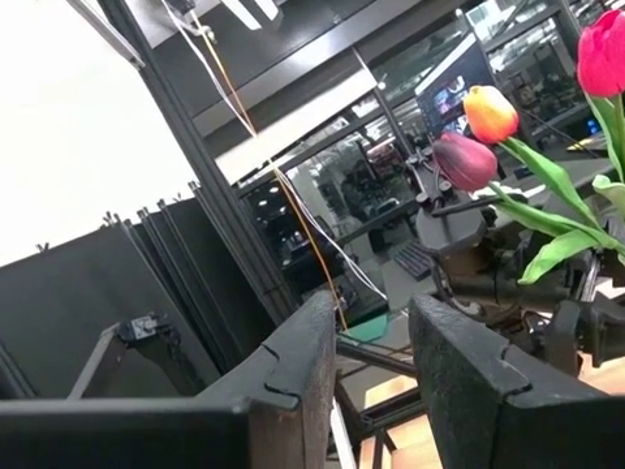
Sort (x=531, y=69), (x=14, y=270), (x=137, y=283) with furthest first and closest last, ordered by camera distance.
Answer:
(x=531, y=69) → (x=137, y=283) → (x=14, y=270)

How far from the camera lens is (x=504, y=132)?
0.301 meters

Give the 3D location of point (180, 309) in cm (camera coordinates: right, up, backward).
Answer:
(-85.2, -48.6, -278.0)

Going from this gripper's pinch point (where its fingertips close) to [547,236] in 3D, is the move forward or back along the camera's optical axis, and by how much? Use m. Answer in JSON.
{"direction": "forward", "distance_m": 0.243}

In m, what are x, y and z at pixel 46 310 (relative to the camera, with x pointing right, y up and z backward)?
(-1.348, -0.387, -2.202)

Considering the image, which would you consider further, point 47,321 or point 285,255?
point 285,255

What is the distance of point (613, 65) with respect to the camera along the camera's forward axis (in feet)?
0.749

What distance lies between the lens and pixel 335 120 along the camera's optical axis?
361.9 cm

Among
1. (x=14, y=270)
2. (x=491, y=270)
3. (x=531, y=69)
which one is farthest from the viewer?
(x=531, y=69)

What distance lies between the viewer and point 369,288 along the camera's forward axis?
148.26 inches

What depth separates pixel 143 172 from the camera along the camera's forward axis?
10.179 feet

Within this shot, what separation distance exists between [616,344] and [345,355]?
53.1 centimetres

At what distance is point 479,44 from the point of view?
1183mm

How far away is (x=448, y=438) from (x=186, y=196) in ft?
10.821

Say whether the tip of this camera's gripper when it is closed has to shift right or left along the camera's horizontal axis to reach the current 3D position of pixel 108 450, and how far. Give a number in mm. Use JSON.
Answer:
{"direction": "left", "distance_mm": 35}

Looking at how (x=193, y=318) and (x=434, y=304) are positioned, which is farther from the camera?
(x=193, y=318)

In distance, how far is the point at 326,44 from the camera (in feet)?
11.341

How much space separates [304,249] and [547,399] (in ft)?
12.533

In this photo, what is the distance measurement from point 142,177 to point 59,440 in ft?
10.780

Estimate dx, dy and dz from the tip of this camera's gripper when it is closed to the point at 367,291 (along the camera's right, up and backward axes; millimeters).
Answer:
(486, -491, -3665)

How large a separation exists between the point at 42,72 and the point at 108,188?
2.909 ft

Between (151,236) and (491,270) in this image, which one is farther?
(151,236)

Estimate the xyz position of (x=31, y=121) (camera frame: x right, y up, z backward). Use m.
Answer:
(-1.743, 0.701, -2.707)

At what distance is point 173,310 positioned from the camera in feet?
8.859

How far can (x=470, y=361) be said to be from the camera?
0.220 ft

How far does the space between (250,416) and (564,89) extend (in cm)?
405.9

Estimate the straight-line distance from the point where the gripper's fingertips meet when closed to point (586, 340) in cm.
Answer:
28.6
